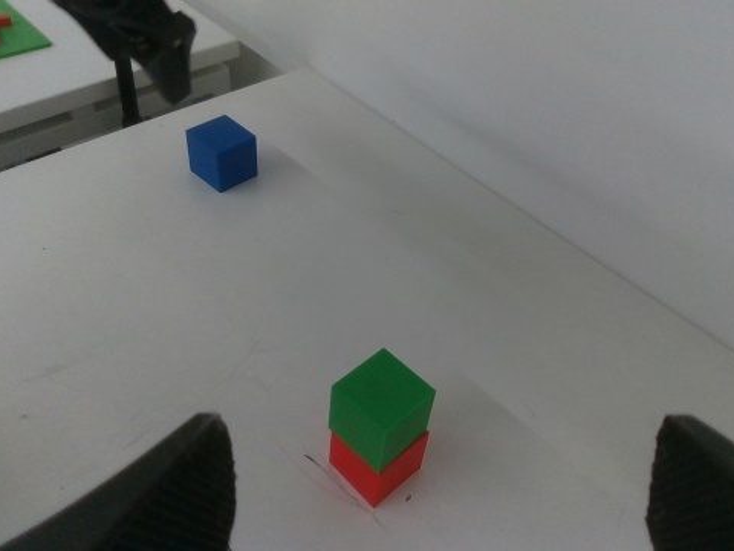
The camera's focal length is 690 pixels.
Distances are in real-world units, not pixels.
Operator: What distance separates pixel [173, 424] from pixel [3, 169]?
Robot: Straight-line distance, pixel [173, 424] to pixel [3, 169]: 46.9 centimetres.
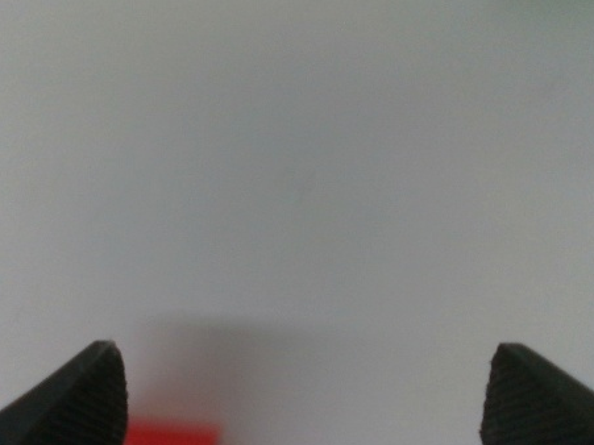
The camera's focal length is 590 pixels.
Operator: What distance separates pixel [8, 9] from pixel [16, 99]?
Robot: Straight-line distance, pixel [8, 9] to pixel [16, 99]: 4.2 centimetres.
